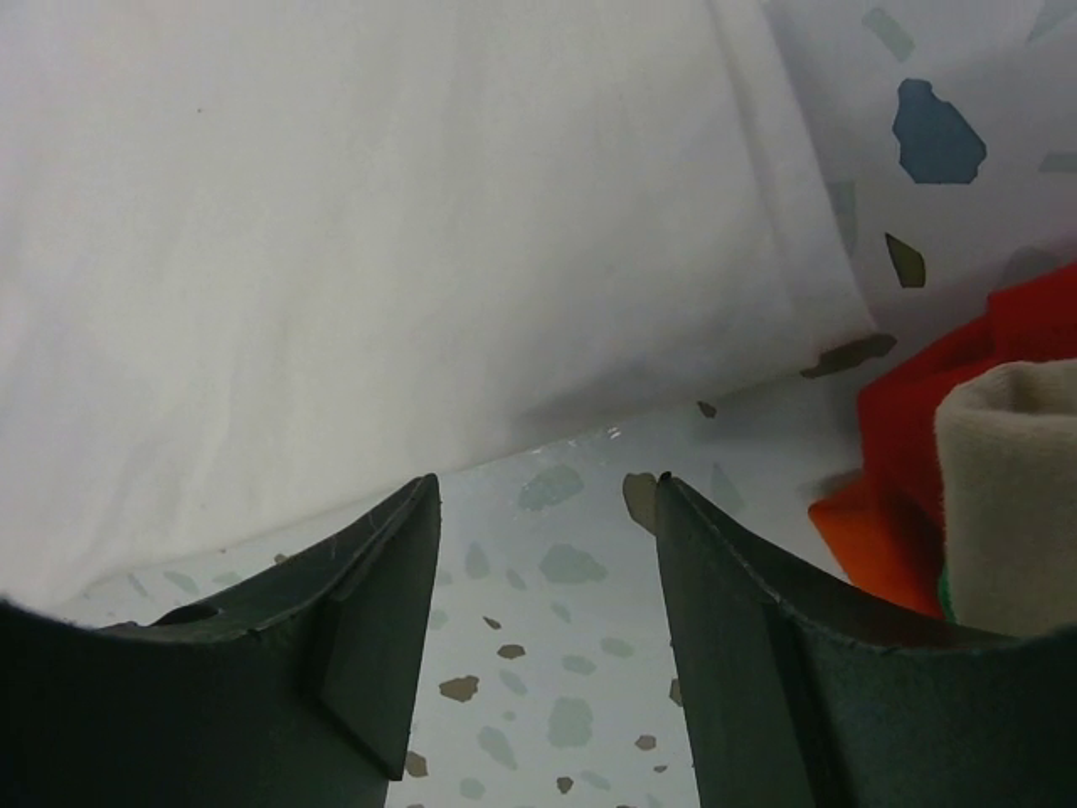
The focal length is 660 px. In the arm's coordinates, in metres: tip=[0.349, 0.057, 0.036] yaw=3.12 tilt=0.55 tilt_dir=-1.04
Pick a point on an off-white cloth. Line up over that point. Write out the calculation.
Off-white cloth: at (1003, 425)
Going straight down, the gripper lands at: (578, 443)
Offset right in the image ≈ 0.071 m
Offset up in the image ≈ 0.044 m
Image right, in the arm's axes = (cos(yaw), sin(yaw)) = (cos(3.12), sin(3.12)) = (-1.000, 0.022)
Image up, in the arm's axes = (-sin(yaw), cos(yaw)) = (-0.022, -1.000)
Move = offset right · image right + offset up · image up = 0.071 · (-1.000, 0.022) + 0.044 · (-0.022, -1.000) = (-0.072, -0.042) m
New position = tip + move = (0.349, 0.057) + (-0.072, -0.042) = (0.277, 0.015) m
Length of the move = √((-0.072)² + (-0.042)²) = 0.083 m
Lined up before the move (within 0.02 m)? 0.083 ≥ 0.02, so no
